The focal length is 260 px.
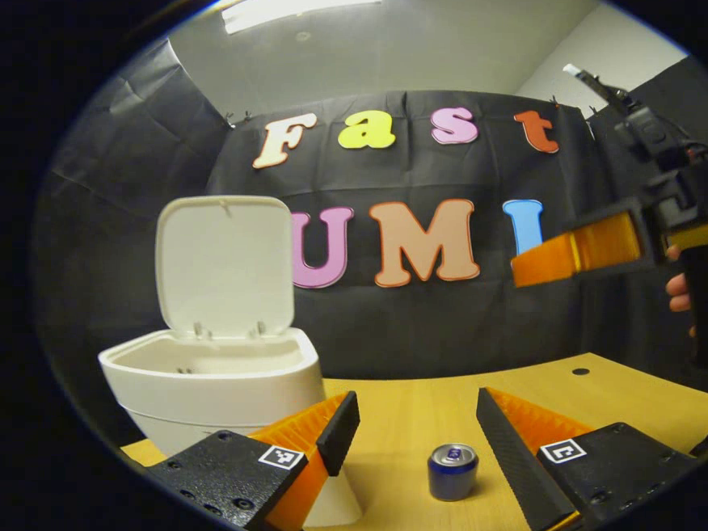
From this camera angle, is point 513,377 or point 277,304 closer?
point 277,304

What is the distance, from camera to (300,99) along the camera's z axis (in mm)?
1457

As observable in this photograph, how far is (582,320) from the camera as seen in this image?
1.877 ft

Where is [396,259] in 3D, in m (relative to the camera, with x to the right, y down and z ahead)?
(0.129, -0.023, 0.776)

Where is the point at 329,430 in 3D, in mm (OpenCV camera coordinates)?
(-16, 83, 93)

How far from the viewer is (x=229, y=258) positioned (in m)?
0.31

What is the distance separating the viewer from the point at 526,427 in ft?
0.23

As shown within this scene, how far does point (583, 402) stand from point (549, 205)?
0.70 metres

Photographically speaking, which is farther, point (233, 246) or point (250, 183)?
point (250, 183)

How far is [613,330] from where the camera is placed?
18.66 inches

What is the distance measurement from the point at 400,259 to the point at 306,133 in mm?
691

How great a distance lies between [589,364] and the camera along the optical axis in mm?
450

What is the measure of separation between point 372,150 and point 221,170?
2.184 ft

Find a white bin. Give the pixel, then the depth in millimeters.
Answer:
[216,385], 148 millimeters

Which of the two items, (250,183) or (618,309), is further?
(250,183)

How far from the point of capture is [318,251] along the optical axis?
84.4 centimetres

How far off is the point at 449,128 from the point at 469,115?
4.66 inches

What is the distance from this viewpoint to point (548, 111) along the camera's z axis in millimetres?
658
